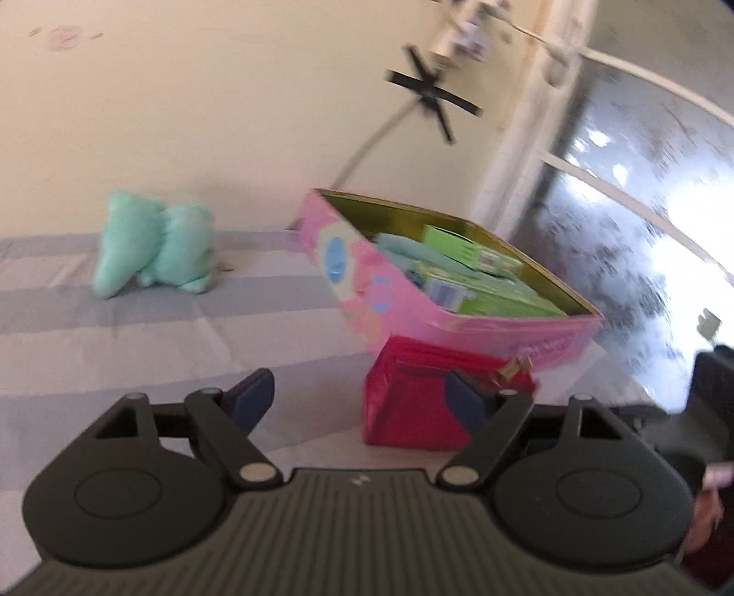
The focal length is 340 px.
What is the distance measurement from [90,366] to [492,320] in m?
0.257

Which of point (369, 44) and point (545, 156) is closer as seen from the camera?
point (369, 44)

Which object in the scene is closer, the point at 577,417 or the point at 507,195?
the point at 577,417

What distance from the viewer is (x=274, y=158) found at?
0.375m

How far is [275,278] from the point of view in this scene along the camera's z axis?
0.316 meters

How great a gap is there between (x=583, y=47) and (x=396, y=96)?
1.490ft

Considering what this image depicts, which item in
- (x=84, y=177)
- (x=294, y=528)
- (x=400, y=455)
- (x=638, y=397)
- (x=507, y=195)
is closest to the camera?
(x=294, y=528)

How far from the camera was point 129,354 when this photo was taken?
0.176 m

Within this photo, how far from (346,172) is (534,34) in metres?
0.475

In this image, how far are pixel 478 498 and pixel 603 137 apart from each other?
696 mm

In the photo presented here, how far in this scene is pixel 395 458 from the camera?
179mm

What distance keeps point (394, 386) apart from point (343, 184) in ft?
1.162

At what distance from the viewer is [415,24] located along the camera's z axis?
354 mm

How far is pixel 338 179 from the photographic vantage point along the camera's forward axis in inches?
17.55

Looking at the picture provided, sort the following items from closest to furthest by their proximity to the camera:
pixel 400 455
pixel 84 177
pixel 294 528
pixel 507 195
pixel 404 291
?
pixel 294 528 → pixel 400 455 → pixel 404 291 → pixel 84 177 → pixel 507 195

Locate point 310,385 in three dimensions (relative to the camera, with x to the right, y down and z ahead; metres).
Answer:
(-0.030, 0.056, 0.210)

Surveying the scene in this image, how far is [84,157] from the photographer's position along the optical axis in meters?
0.238

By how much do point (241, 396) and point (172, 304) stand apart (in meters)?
0.167

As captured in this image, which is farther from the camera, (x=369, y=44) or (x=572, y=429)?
(x=369, y=44)

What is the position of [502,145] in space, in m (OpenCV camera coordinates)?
(0.288, -0.300, 0.591)

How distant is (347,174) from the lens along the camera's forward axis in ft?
1.476

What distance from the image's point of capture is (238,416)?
96 mm

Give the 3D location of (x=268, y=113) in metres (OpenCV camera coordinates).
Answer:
(-0.100, -0.205, 0.336)
